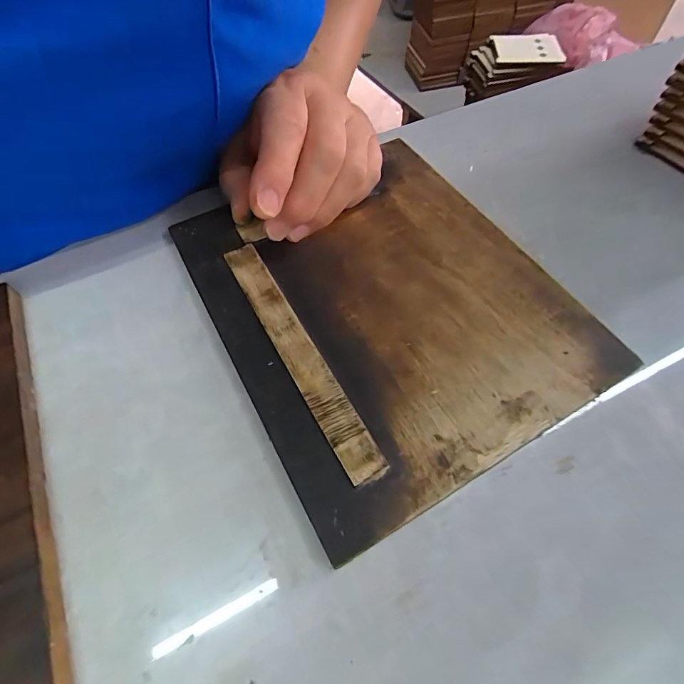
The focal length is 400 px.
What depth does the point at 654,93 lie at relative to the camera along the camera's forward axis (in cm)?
24.8

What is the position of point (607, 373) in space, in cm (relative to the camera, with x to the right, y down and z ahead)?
(11.8, 1.4, 17.7)

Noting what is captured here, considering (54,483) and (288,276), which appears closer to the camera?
(54,483)

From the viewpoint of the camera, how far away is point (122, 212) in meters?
0.224

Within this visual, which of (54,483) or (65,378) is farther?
(65,378)

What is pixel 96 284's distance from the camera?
21.6 centimetres

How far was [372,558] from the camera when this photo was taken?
0.147m

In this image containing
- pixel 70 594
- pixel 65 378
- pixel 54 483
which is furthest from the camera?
pixel 65 378

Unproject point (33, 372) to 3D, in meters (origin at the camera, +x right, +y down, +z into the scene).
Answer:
(-0.147, 0.014, 0.190)

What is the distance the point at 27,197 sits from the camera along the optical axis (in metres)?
0.186

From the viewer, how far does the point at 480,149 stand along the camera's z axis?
526 mm

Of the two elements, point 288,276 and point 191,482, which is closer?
point 191,482

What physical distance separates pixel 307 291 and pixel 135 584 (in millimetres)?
141

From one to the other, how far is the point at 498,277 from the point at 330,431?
0.119 metres

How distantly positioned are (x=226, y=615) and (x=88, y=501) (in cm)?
7.2

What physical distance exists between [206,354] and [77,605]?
0.348ft

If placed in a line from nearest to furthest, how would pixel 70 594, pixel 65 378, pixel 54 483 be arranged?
pixel 70 594
pixel 54 483
pixel 65 378

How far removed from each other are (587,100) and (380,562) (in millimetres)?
402

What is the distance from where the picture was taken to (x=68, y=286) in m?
0.216

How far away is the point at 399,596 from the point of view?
14.2 centimetres

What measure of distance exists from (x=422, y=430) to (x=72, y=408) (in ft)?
0.517

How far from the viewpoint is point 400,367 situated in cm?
18.0

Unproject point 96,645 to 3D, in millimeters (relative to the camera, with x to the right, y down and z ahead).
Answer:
(-85, 105, 137)
